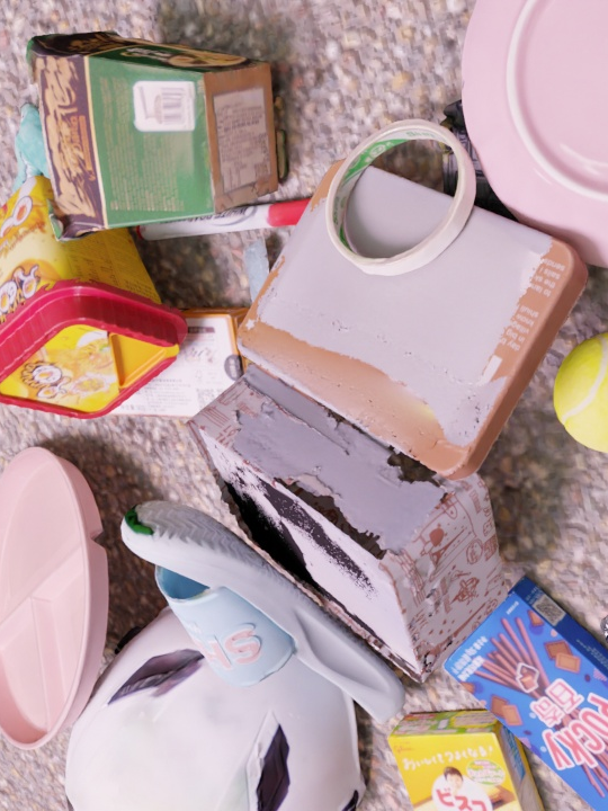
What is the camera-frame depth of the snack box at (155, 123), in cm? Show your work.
Edges: (44, 134), (280, 134)
True size parallel to the image plane: about 14.1 cm
Apparent size = 280 - 44 = 236 px
Focal length: about 1030 px
Distance from the camera = focal length * true size / apparent size = 1030 * 14.1 / 236 = 61.5 cm
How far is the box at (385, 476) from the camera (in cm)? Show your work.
Edges: (534, 229), (339, 619)
True size parallel to the image plane: about 24.5 cm
Apparent size = sqrt((534 - 339)^2 + (619 - 229)^2) = 436 px
Distance from the camera = focal length * true size / apparent size = 1030 * 24.5 / 436 = 57.9 cm
